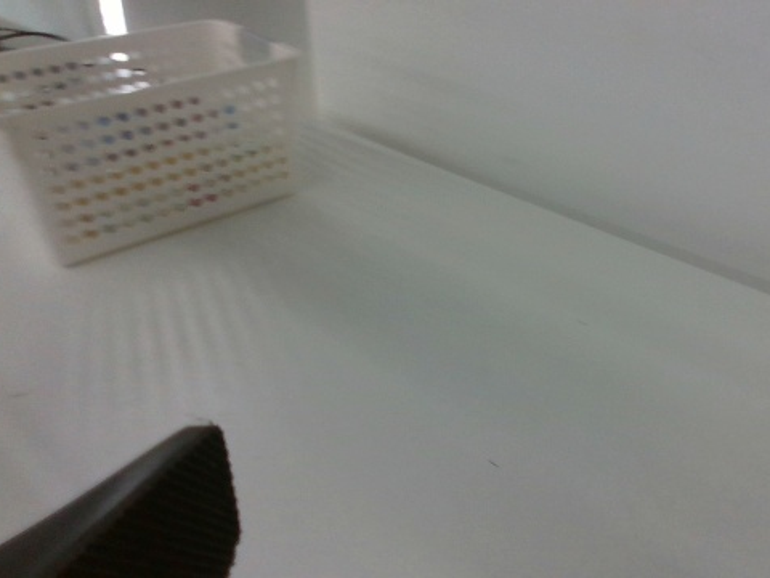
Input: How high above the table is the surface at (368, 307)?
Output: 0.000 metres
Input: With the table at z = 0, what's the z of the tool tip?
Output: 0.242 metres
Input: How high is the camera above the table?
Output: 0.335 metres
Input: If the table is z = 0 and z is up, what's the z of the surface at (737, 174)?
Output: 0.075 metres
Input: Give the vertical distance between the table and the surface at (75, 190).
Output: 0.057 metres
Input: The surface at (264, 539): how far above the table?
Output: 0.000 metres
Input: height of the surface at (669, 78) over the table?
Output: 0.142 metres
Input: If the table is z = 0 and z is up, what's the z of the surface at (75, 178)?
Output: 0.067 metres
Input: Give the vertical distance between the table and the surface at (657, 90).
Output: 0.130 metres
